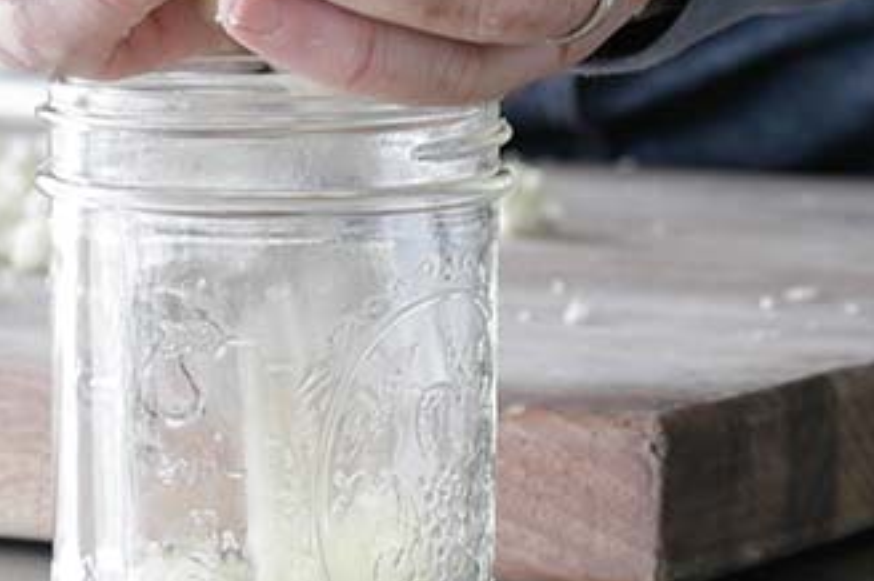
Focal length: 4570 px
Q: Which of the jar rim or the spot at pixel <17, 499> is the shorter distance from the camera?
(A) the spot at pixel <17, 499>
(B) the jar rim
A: (B) the jar rim
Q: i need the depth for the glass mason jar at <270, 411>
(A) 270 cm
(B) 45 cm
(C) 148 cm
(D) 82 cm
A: (D) 82 cm
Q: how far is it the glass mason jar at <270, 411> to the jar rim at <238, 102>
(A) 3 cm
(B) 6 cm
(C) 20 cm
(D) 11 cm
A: (B) 6 cm
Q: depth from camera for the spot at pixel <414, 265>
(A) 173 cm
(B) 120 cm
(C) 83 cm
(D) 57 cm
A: (C) 83 cm
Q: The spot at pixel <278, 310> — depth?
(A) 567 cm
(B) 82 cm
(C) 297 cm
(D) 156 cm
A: (B) 82 cm
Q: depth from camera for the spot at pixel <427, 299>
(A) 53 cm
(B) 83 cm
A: (B) 83 cm
